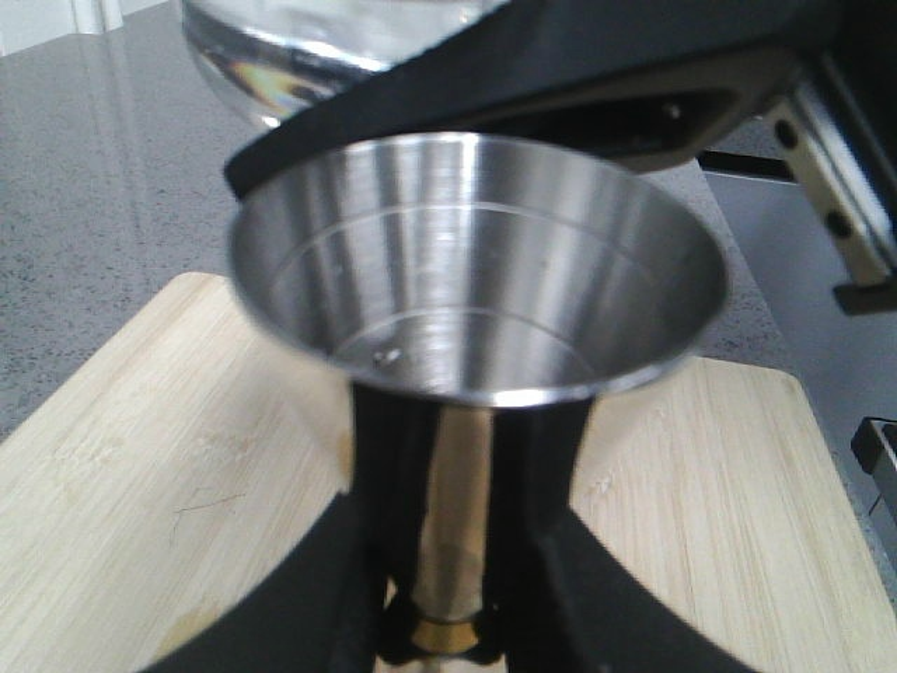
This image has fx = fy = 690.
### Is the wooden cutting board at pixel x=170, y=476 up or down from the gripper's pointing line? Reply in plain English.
Go down.

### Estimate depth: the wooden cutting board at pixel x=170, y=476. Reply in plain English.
I'd estimate 0.220 meters.

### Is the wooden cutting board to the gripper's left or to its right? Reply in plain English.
The answer is left.

